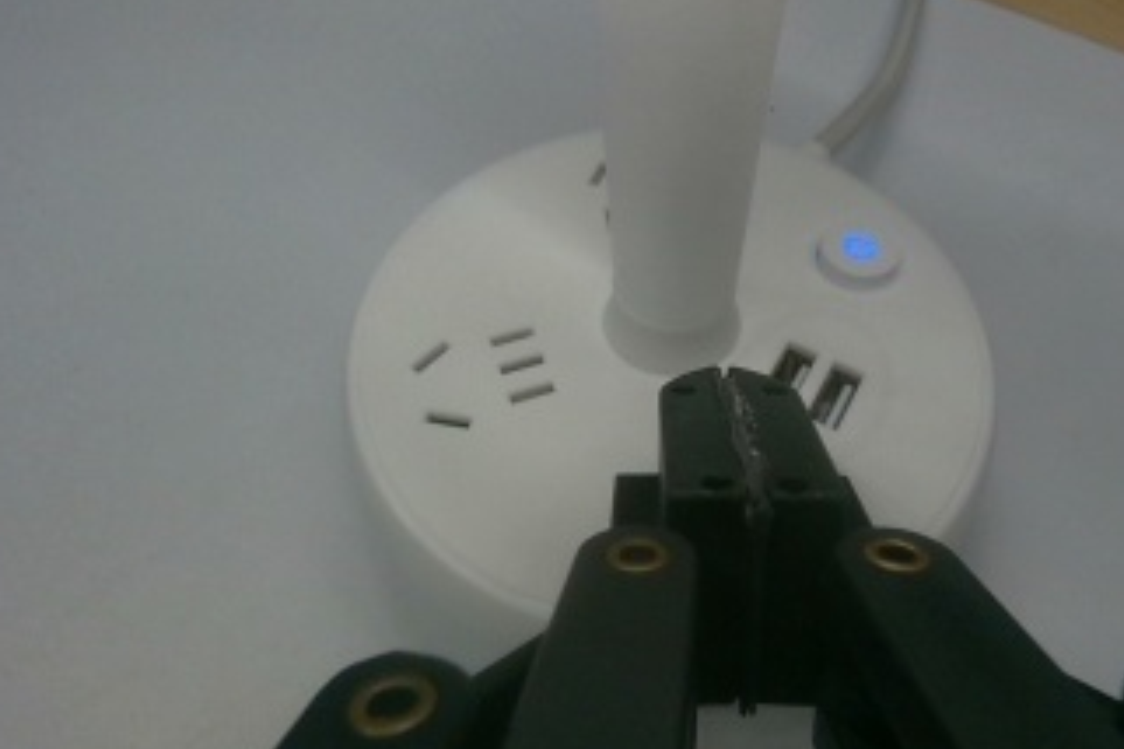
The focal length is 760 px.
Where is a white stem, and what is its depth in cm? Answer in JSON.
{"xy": [688, 148], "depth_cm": 9.5}
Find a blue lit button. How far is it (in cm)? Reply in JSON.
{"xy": [859, 250], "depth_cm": 14.6}
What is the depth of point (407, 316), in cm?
13.7
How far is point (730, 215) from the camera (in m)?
0.108
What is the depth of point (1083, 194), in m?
0.205
